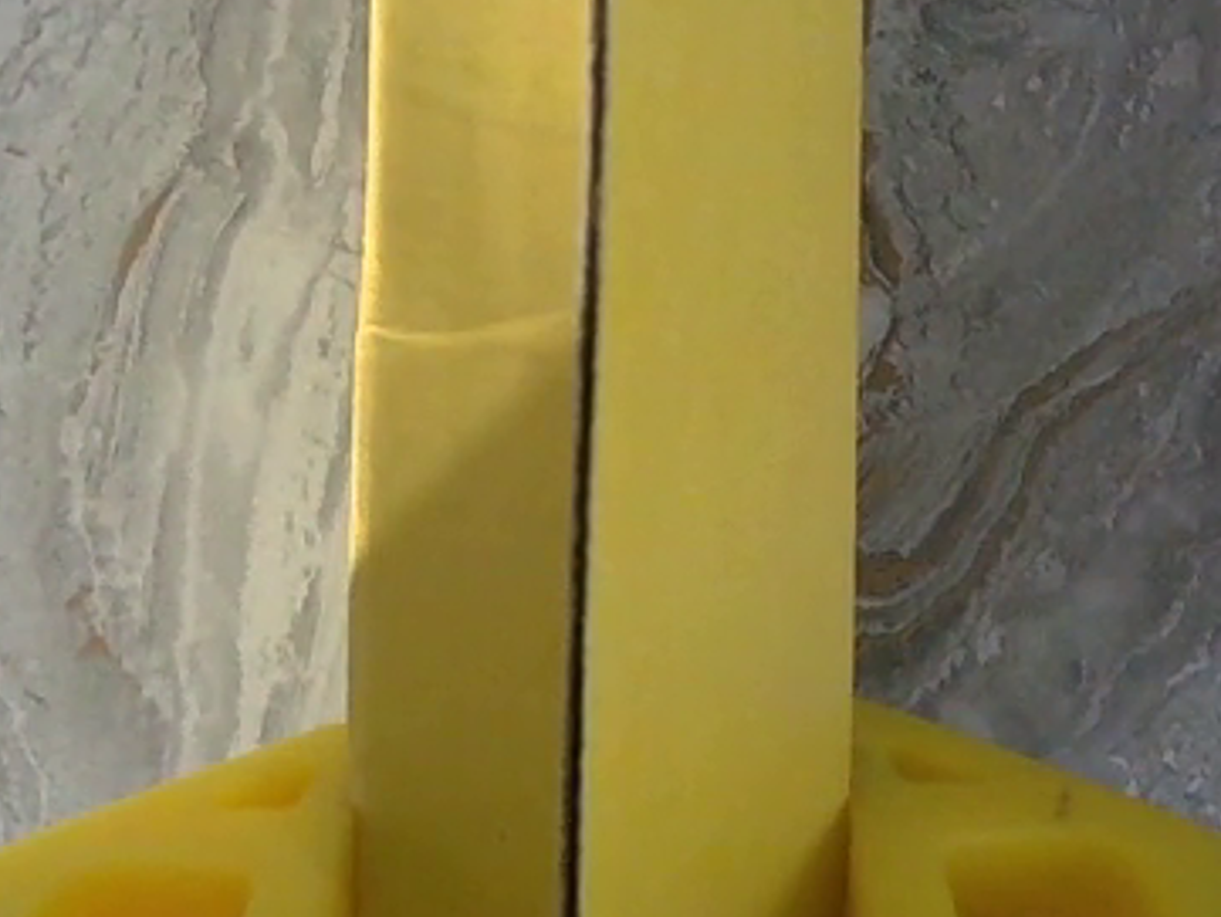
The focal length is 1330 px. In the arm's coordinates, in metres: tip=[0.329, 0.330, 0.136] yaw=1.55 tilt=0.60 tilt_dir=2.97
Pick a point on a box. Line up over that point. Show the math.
Box: pixel (624, 143)
Going straight down, the gripper lands at: (591, 779)
Offset right in the picture ≈ -0.001 m
Offset up in the picture ≈ 0.039 m
Picture right, in the arm's axes = (cos(yaw), sin(yaw)) = (cos(1.55), sin(1.55)) = (0.021, 1.000)
Picture up, in the arm's axes = (-sin(yaw), cos(yaw)) = (-1.000, 0.021)
Move = offset right × picture right + offset up × picture up = -0.001 × (0.021, 1.000) + 0.039 × (-1.000, 0.021) = (-0.039, 0.000) m
New position = tip + move = (0.329, 0.330) + (-0.039, 0.000) = (0.290, 0.330) m
Distance to move = √((-0.039)² + 0.000²) = 0.039 m
Already lined up (within 0.02 m)? 0.039 ≥ 0.02, so no
